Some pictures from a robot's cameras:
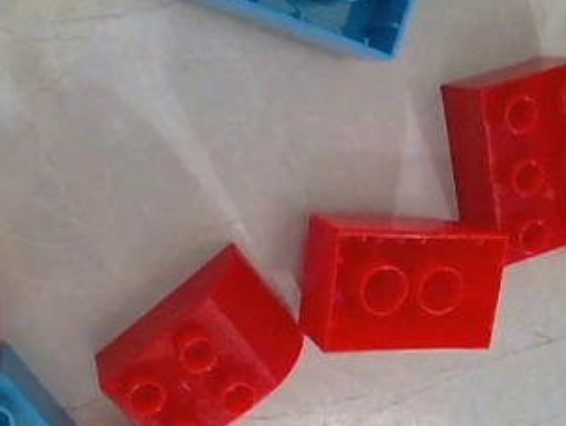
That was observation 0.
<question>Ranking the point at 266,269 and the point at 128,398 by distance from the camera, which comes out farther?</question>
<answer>the point at 266,269</answer>
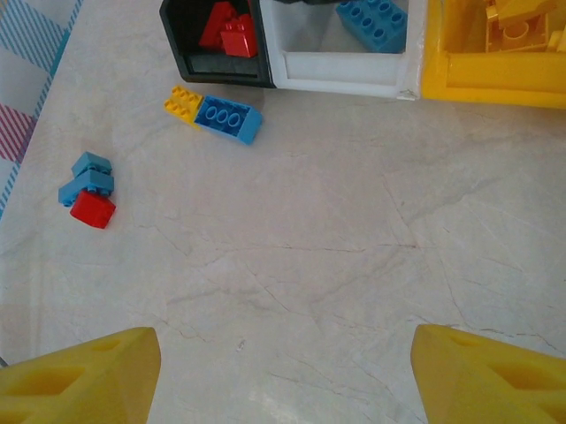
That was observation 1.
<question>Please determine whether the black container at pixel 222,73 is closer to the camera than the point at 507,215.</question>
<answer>no</answer>
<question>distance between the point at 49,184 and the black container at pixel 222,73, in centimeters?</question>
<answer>35.1 cm</answer>
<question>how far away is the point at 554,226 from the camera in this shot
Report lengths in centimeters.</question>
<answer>20.1 cm</answer>
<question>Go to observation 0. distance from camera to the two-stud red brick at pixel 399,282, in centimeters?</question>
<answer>18.6 cm</answer>
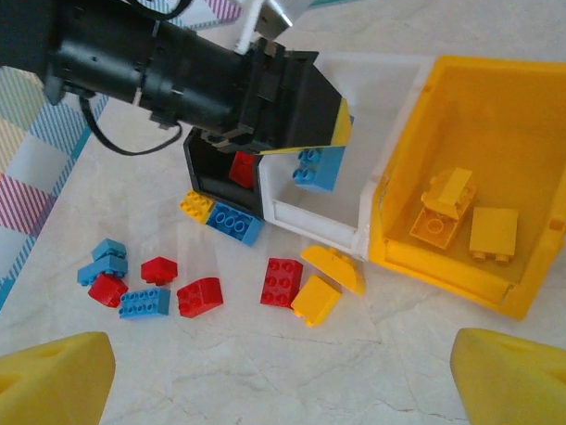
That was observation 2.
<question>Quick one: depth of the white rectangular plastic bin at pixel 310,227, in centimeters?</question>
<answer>35.3 cm</answer>
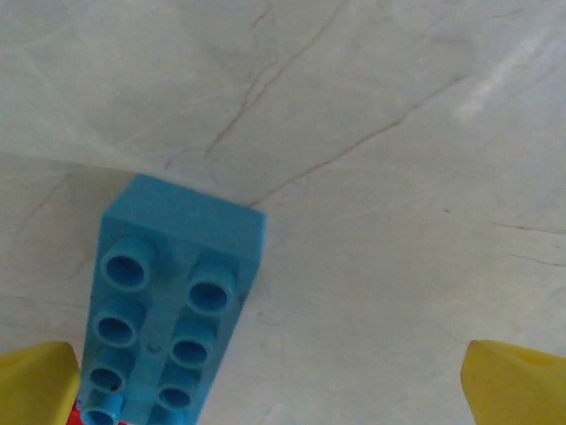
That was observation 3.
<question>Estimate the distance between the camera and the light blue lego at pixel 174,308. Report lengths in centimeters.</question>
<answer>7.9 cm</answer>
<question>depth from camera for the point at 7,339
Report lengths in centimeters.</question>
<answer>11.0 cm</answer>
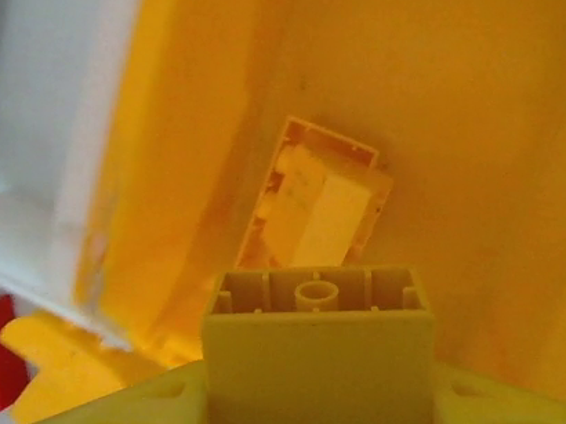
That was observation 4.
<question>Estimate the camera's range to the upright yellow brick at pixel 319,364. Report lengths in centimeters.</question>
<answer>7.5 cm</answer>
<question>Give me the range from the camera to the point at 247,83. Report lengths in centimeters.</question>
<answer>17.8 cm</answer>
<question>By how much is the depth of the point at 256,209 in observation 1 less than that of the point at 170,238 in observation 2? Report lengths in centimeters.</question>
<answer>17.8 cm</answer>
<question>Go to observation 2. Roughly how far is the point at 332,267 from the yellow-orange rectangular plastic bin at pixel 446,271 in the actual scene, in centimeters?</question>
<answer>9.6 cm</answer>
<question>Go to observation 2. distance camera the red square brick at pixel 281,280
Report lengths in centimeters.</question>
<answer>36.6 cm</answer>
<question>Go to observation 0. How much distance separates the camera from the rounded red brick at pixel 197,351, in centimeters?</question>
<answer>17.4 cm</answer>
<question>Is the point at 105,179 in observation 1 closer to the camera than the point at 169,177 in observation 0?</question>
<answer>no</answer>
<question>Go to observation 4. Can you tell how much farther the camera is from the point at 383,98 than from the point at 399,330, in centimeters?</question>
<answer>11.4 cm</answer>
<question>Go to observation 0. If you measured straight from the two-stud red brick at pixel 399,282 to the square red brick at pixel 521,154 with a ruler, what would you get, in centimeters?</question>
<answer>4.5 cm</answer>
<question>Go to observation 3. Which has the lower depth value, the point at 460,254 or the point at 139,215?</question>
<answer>the point at 139,215</answer>
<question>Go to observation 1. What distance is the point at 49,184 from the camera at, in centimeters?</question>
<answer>50.9 cm</answer>
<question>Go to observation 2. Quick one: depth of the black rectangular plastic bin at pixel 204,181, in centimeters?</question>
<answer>44.5 cm</answer>
